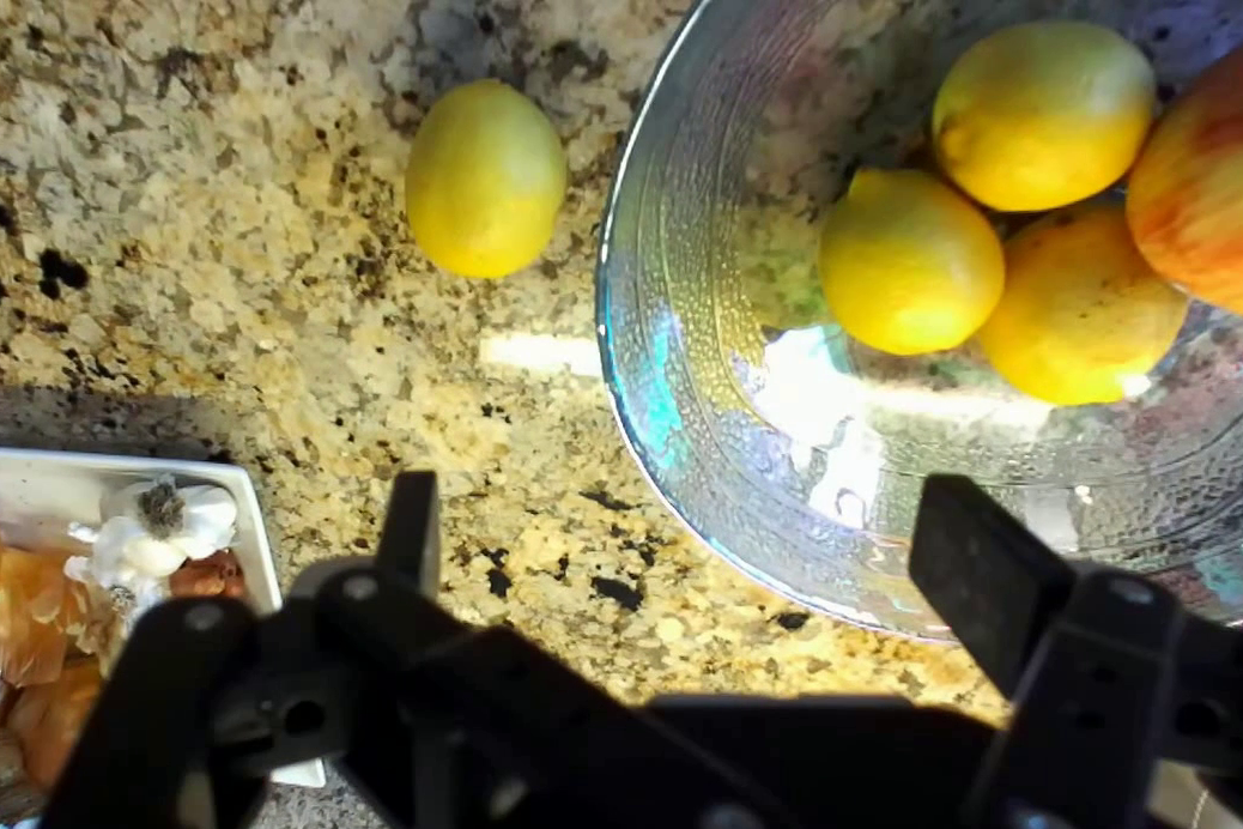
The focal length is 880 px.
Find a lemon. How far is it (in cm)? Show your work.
Pixel: (487, 153)
Endpoints: (457, 274), (512, 88)
Apparent size = √((512 − 457)² + (274 − 88)²) = 194 px
True size ≈ 6.7 cm
Depth = focal length × true size / apparent size = 880 × 6.7 / 194 = 30.4 cm
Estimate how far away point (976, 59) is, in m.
0.272
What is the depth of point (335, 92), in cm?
34.0
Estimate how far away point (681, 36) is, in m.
0.217
